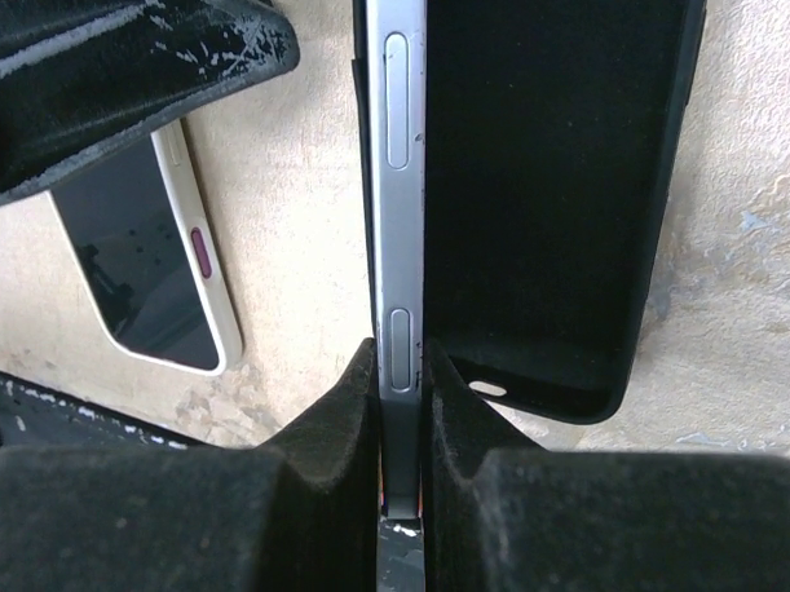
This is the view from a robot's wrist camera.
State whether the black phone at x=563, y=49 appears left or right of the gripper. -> right
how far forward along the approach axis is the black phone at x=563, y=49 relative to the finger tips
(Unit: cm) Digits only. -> 4
